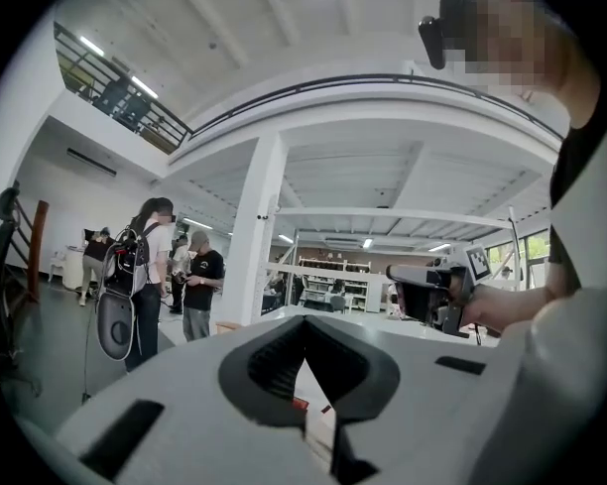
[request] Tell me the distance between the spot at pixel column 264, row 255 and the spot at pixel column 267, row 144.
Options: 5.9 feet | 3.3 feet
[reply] 3.3 feet
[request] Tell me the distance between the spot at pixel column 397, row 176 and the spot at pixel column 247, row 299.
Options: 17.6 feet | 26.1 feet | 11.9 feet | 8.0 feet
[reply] 8.0 feet
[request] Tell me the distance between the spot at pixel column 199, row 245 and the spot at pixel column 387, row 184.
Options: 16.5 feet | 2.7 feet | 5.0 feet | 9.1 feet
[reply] 9.1 feet
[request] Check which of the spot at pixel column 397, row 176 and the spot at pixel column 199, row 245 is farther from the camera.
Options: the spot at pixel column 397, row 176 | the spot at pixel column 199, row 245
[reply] the spot at pixel column 397, row 176
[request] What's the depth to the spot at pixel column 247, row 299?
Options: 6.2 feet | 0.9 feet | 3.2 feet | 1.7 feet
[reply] 3.2 feet
